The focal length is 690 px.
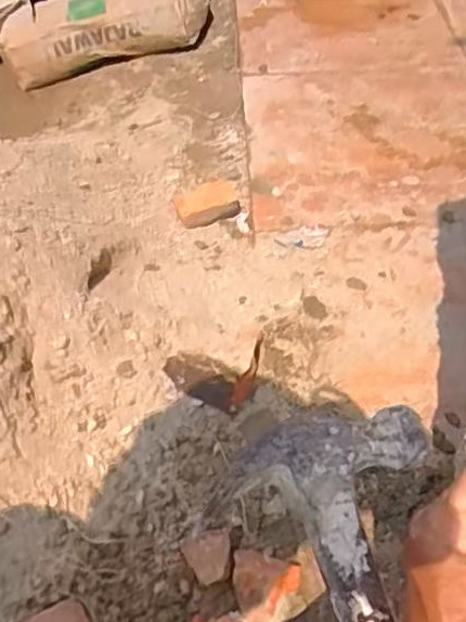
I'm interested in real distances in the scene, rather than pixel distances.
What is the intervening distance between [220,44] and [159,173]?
44.8cm

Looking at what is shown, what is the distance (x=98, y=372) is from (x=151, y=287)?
0.545 feet

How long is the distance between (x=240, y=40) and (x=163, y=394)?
84.6cm

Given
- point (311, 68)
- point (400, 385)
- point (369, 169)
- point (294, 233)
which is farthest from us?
point (311, 68)

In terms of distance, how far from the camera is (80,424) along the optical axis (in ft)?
2.141

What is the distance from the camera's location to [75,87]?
1380mm

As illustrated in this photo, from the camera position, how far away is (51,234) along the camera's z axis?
2.367ft

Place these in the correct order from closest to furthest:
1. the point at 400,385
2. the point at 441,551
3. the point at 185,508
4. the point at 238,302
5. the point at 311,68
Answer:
the point at 441,551 → the point at 185,508 → the point at 400,385 → the point at 238,302 → the point at 311,68

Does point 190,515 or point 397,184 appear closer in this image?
point 190,515

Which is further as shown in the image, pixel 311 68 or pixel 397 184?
pixel 311 68

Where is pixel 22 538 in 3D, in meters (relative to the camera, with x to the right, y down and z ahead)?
(-0.172, 0.184, 0.580)

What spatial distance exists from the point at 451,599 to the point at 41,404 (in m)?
0.430

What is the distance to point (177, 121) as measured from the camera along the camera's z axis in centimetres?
115.7

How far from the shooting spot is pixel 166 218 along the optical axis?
0.941m

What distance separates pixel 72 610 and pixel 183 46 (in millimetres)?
1093

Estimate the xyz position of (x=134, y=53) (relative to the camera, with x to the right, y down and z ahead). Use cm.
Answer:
(-19.7, -51.8, 136.0)

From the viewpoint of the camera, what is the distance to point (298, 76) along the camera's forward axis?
1193 millimetres

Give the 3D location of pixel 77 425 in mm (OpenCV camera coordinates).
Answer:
(-144, 105, 651)

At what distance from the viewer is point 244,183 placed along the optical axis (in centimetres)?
100.4

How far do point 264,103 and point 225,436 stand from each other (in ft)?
2.221

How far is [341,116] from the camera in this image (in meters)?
1.103

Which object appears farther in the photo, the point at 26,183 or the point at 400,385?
the point at 26,183

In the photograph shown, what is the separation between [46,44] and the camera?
51.03 inches
